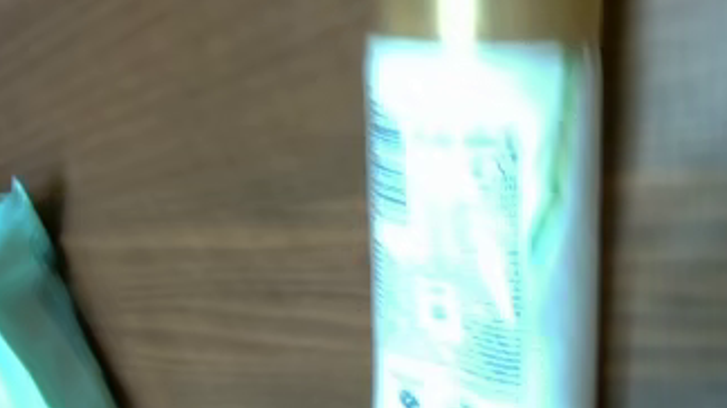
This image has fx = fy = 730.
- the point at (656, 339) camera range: 168 mm
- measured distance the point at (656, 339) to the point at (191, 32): 167 mm
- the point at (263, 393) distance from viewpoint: 249 mm
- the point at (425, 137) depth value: 153 mm
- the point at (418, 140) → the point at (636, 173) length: 54 mm
